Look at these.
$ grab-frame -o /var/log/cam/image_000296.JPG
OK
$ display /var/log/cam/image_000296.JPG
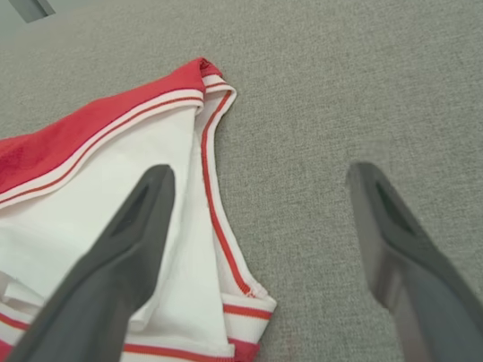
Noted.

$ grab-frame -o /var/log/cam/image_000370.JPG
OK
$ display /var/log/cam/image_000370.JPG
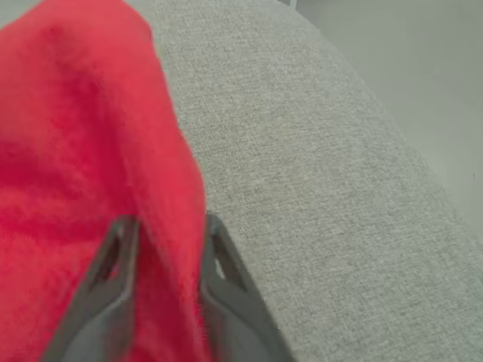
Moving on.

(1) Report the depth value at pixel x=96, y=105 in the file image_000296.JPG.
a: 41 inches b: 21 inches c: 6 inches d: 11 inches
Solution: d
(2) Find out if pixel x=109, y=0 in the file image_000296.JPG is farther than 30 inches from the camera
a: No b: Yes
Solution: a
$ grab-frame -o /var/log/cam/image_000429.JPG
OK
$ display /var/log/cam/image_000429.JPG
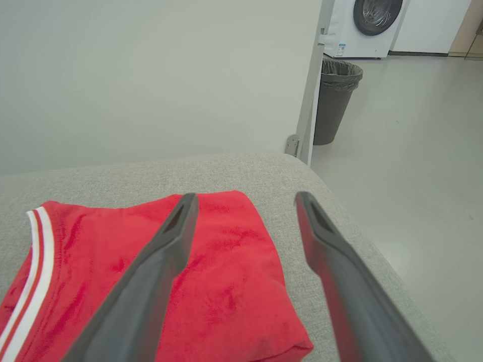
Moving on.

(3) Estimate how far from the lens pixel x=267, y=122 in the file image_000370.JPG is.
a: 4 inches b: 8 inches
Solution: b
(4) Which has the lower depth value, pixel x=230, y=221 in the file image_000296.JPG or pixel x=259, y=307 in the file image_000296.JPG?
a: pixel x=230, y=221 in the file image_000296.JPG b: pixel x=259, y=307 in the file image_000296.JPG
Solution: b
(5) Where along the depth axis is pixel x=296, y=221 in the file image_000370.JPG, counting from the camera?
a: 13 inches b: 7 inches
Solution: b
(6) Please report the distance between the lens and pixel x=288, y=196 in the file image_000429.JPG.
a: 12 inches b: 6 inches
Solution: a
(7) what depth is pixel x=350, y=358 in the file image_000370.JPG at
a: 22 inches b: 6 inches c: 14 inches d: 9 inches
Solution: b
